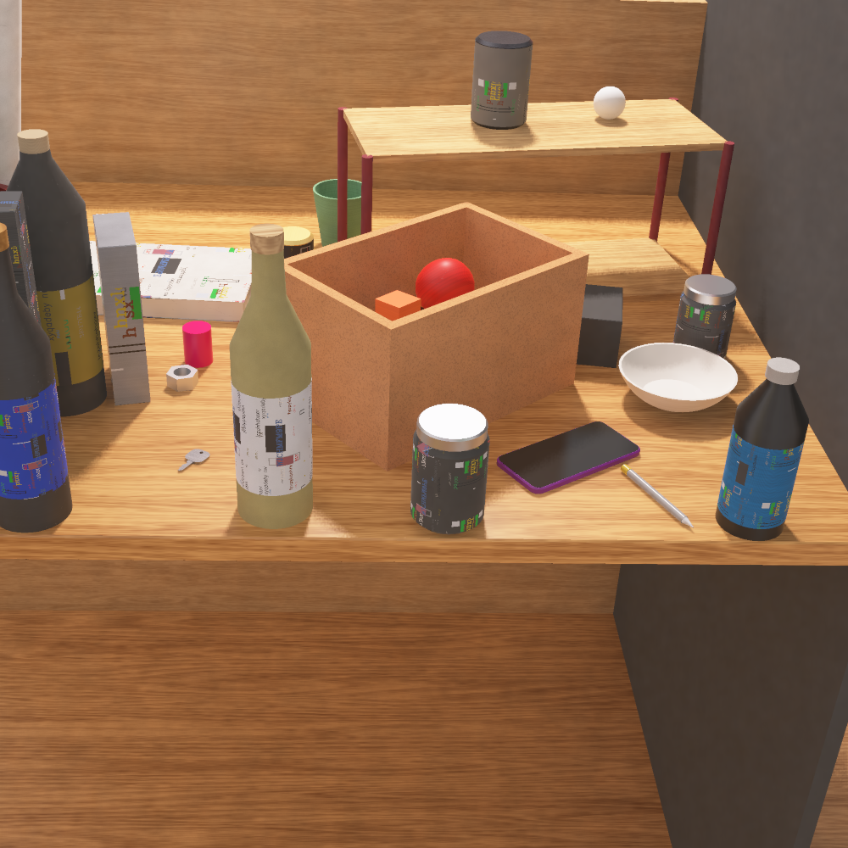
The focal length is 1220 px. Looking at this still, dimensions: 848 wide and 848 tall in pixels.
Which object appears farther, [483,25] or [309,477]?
[483,25]

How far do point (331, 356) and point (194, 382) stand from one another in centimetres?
21.4

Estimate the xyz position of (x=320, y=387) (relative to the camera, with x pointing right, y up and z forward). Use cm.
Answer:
(-11.3, 4.1, 134.6)

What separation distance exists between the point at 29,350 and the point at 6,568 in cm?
141.1

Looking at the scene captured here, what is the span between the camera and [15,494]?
1.17 meters

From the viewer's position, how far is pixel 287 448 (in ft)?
3.83

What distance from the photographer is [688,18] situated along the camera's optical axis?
1.88m

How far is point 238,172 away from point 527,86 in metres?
0.59

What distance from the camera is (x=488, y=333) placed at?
1.33 meters

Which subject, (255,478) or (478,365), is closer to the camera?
(255,478)

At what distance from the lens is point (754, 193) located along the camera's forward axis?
5.361 feet

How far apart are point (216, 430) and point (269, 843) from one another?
0.92 m

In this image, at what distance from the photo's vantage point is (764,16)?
1602 millimetres

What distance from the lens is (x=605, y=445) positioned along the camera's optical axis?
135.1 centimetres

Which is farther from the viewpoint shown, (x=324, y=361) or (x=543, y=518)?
(x=324, y=361)

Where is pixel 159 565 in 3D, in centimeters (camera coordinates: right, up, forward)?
(-51.8, -27.7, 240.0)

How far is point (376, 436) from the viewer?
1299 millimetres
